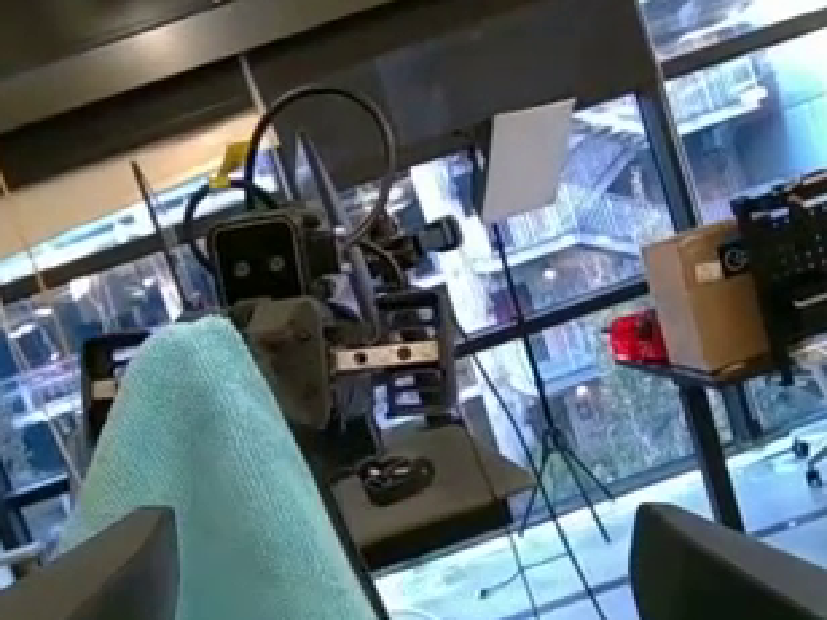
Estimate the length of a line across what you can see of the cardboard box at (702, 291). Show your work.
Real size ~ 36.7 cm
Opposite edges: (685, 235), (725, 366)
Size in pixels = sqrt((725 - 685)**2 + (366 - 235)**2) = 137 px
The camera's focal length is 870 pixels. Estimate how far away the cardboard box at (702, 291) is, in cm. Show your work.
Distance from the camera = focal length * real size / size in pixels = 870 * 36.7 / 137 = 233.1 cm
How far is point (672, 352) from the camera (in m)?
2.566
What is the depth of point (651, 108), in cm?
346.2
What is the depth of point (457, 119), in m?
3.457
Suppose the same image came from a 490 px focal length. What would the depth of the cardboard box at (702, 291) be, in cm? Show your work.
Distance from the camera = focal length * real size / size in pixels = 490 * 36.7 / 137 = 131.3 cm
